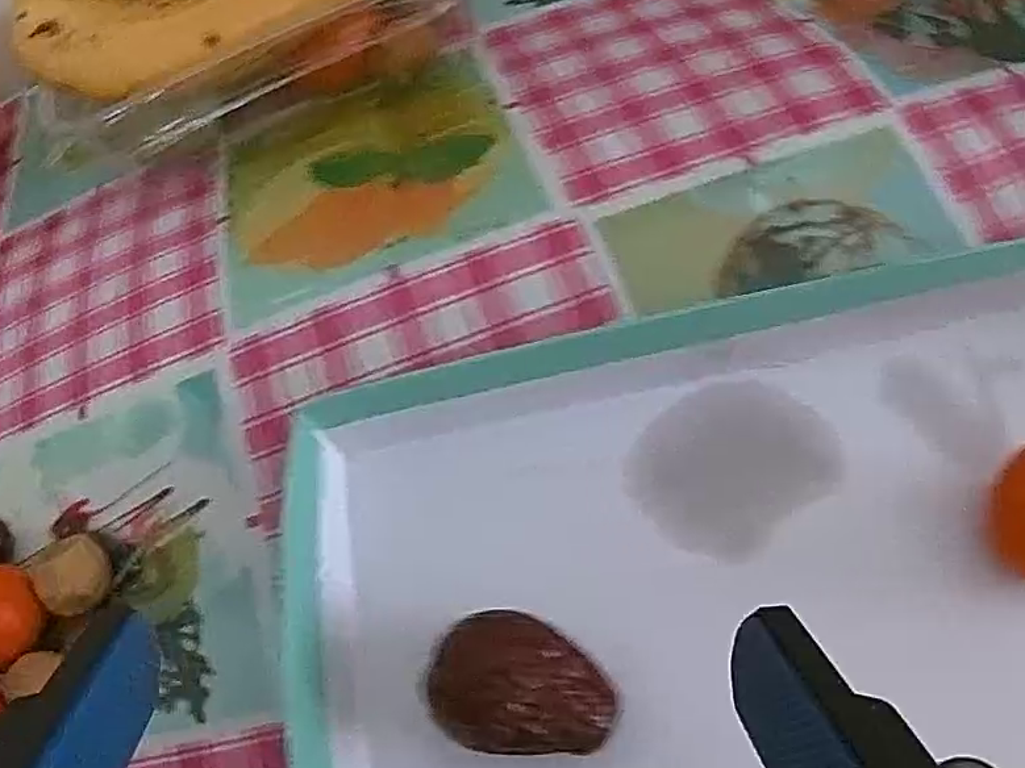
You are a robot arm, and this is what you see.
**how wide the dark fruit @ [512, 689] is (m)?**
Somewhere near 0.043 meters.

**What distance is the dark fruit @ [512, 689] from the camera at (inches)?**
About 6.8 inches.

